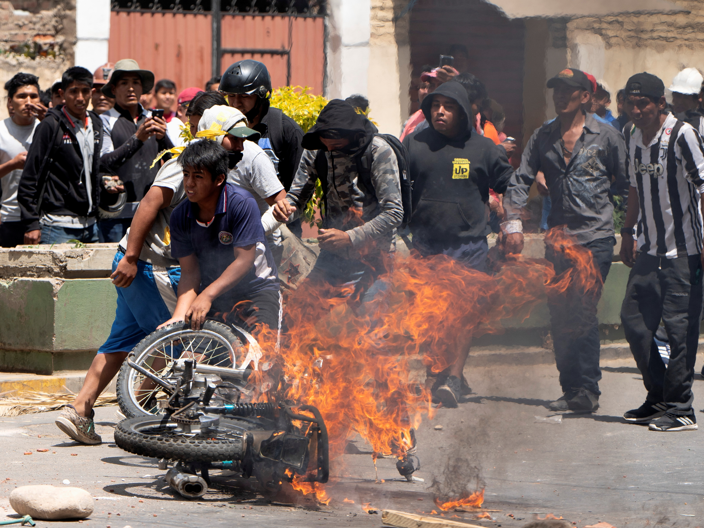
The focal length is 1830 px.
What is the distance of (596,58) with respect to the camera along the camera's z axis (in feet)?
51.5

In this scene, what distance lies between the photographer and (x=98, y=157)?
15.1 m

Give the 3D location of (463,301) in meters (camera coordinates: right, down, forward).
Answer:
(0.66, 0.22, 10.86)

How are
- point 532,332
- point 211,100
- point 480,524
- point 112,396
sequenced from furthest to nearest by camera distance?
point 532,332, point 112,396, point 211,100, point 480,524

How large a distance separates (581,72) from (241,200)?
4263mm

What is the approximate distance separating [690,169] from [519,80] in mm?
4573

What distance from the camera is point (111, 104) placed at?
16813 millimetres

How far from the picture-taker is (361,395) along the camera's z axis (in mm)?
8984

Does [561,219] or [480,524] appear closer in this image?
[480,524]

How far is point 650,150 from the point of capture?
12499 mm

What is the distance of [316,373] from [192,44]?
660 inches

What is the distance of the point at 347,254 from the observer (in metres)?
11.2

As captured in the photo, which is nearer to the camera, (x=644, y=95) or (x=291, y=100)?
(x=644, y=95)

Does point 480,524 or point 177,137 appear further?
point 177,137

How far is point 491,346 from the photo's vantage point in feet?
53.1

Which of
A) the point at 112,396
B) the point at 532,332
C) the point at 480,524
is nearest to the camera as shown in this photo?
the point at 480,524

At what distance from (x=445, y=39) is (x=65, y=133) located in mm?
4592

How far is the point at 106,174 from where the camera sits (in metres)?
14.9

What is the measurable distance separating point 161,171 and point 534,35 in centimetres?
647

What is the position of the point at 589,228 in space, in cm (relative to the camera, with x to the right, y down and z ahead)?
(171, -26, 1321)

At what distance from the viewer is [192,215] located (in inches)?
380

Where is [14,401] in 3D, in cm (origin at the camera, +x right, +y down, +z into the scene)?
(-241, 99, 1309)

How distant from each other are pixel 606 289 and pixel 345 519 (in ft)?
34.1
